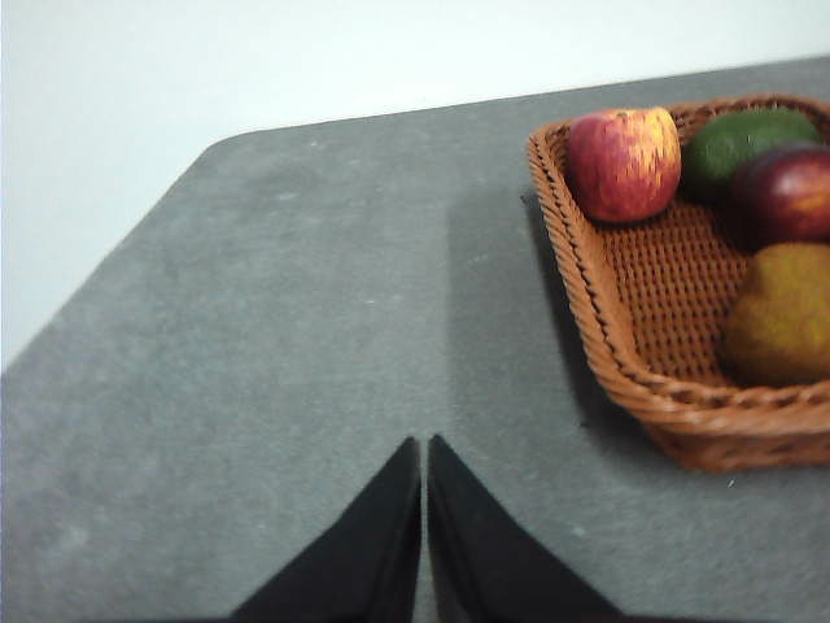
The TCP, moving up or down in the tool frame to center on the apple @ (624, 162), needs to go 3 centimeters up.
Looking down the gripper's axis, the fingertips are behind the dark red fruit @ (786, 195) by 21 centimeters.
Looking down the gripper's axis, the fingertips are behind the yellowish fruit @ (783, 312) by 12 centimeters.
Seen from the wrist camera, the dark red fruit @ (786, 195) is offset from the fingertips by 19 centimeters right.
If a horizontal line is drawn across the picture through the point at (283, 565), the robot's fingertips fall above it.
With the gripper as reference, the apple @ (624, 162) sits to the right.
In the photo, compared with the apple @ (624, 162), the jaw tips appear lower.
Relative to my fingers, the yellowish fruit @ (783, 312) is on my right.
